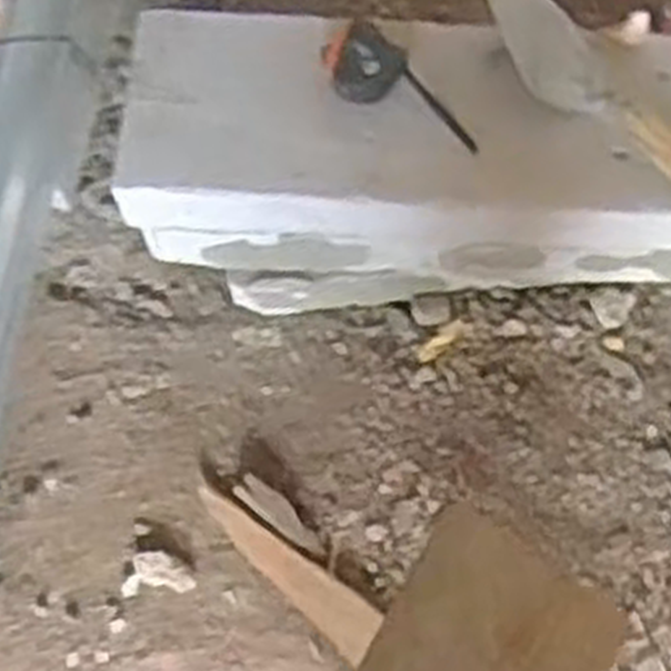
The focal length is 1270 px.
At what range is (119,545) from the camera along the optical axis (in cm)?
126.8

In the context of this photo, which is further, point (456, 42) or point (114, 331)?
point (114, 331)

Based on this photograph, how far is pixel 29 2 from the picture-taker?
3.584 feet

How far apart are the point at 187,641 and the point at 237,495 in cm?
15.2

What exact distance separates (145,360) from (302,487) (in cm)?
21.2

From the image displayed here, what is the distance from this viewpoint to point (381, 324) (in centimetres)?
133.6

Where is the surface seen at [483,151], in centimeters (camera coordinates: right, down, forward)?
(13.6, -16.8, 116.3)

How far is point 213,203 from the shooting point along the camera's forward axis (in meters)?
1.186

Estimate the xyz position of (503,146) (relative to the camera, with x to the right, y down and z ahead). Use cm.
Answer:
(15.4, -17.2, 116.0)

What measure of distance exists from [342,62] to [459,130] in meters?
0.122

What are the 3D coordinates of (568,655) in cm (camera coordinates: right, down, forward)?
(9.4, 13.0, 50.4)

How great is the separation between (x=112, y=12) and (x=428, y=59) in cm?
44.8

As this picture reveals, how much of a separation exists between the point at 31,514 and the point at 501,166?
0.576m

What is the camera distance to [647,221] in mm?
1137

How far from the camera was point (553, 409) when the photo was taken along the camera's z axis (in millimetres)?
1297

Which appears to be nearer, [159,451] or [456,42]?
[456,42]

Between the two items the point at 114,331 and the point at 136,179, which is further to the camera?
the point at 114,331

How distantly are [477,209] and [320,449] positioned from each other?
1.007ft

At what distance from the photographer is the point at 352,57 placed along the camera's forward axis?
1162 mm

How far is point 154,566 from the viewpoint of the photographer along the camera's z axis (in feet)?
4.127

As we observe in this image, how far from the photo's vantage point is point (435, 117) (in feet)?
3.811
